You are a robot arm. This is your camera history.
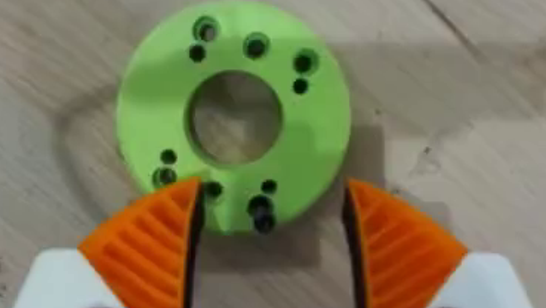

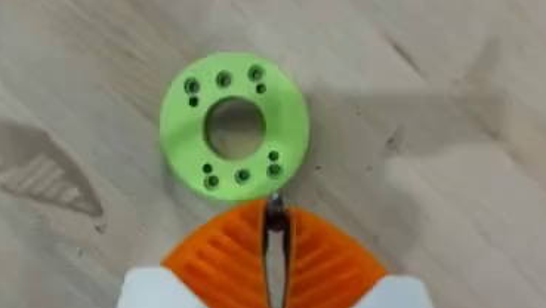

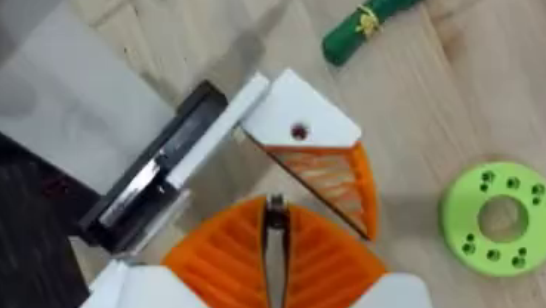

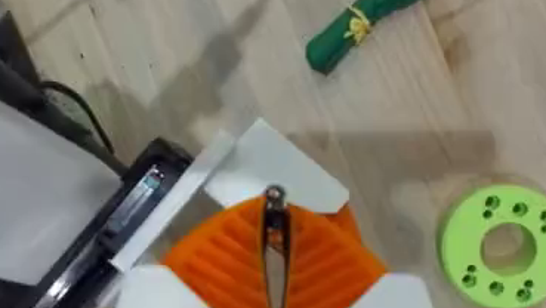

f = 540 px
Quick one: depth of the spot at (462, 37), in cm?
39.5 cm
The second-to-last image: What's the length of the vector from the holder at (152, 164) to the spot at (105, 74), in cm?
5.3 cm
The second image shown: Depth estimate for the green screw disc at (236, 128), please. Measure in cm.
33.6 cm
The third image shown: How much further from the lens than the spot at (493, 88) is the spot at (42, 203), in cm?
97.9 cm
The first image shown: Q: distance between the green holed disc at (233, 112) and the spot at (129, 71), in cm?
4.5 cm
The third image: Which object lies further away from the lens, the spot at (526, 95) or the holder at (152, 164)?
the spot at (526, 95)
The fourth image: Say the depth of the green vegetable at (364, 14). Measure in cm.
38.3 cm
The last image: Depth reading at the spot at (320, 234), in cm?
16.7 cm
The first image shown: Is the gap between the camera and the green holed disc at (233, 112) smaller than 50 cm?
yes
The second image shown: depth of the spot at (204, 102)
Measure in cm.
31.7 cm
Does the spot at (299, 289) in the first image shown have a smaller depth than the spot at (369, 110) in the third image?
yes
